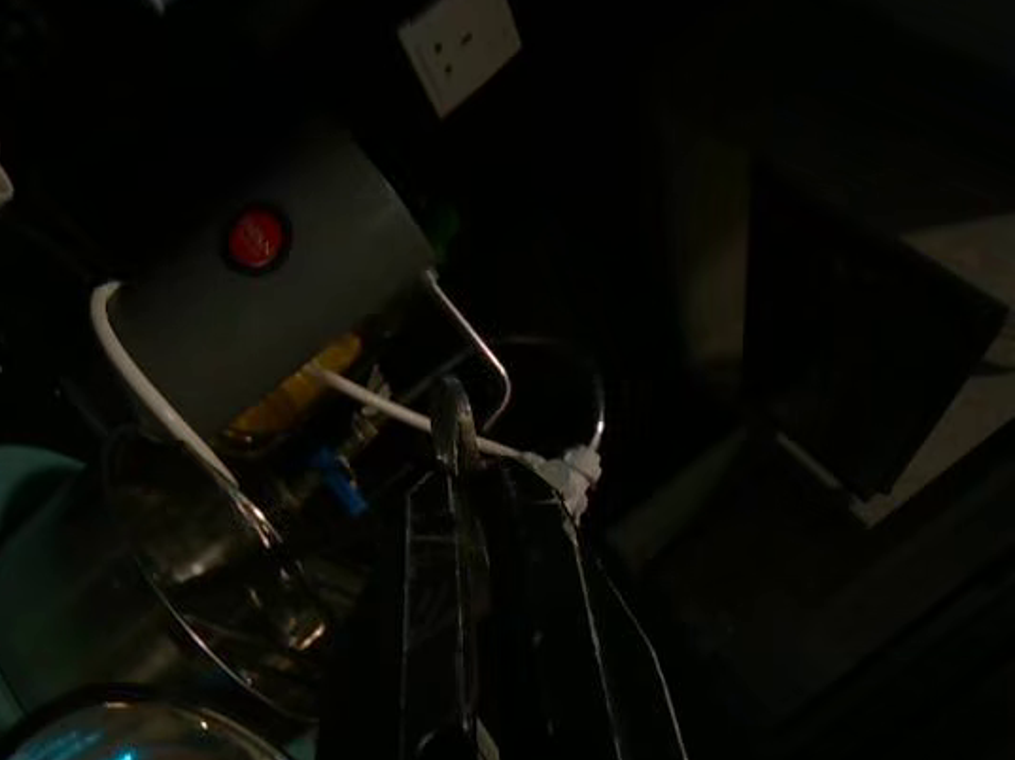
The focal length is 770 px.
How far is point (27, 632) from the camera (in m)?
0.266
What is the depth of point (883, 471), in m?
0.876
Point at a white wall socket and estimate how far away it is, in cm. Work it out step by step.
Location: (458, 42)
Edges: (418, 75), (506, 1)
Apparent span = √((506 - 418)² + (75 - 1)²) = 115 px
Physical span ≈ 8.0 cm
Depth = focal length · physical span / apparent span = 770 · 8.0 / 115 = 53.6 cm
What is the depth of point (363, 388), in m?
0.692
